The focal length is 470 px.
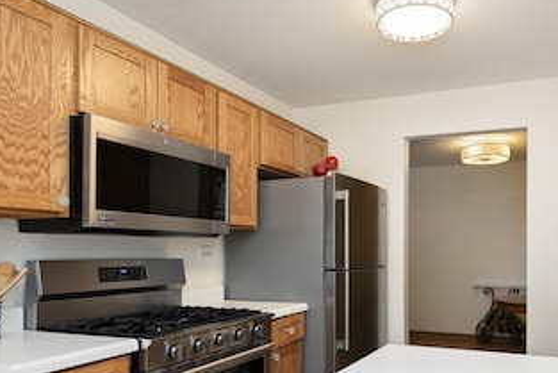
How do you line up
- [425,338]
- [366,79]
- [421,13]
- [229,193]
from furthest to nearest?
[425,338], [366,79], [229,193], [421,13]

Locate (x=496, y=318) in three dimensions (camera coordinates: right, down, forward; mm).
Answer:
(2664, 1618, 5214)

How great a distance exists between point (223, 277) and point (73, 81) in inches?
58.7

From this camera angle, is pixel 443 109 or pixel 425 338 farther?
pixel 425 338

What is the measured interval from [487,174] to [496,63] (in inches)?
131

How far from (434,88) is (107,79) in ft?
7.09

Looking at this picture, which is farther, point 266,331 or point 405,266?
point 405,266

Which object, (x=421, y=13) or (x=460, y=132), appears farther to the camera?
(x=460, y=132)

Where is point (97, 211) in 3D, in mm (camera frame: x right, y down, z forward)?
(-659, 111, 2007)

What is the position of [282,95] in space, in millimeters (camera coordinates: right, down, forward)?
(67, -678, 3782)

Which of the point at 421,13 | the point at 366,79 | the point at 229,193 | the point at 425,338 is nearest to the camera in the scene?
the point at 421,13

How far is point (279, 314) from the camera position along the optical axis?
252cm

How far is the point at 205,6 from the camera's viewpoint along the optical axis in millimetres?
2540

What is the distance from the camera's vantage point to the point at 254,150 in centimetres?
298

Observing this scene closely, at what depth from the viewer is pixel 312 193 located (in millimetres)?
2876

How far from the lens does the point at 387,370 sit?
1.06m

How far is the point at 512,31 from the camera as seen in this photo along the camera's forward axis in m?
2.42

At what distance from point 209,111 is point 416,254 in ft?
14.2

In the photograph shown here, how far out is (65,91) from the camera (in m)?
2.06

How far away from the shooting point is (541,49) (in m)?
2.58

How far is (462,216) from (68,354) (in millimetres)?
5330

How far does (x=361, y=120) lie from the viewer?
3.74 meters

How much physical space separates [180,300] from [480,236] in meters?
4.39
